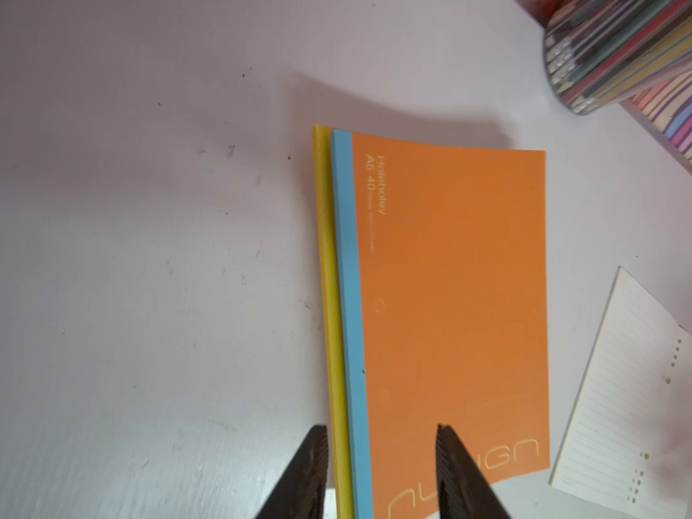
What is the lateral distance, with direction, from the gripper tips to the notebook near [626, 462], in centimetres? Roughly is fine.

27 cm to the right, more or less.

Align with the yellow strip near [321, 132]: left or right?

Looks like left.

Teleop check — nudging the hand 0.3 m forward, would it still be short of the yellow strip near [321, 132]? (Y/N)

N.

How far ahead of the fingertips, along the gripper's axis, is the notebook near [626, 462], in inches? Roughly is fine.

6 in forward.

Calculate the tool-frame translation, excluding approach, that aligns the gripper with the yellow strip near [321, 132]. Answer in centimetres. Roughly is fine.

Go 3 cm to the left and 8 cm up.

